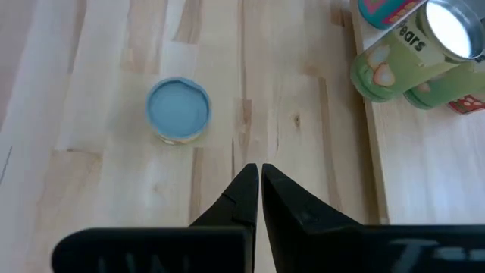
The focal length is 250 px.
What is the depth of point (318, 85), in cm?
33.9
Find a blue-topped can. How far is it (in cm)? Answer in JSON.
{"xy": [383, 14], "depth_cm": 31.3}
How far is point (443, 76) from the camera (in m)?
0.269
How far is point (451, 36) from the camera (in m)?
0.217
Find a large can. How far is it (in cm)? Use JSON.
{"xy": [435, 41], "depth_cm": 21.3}
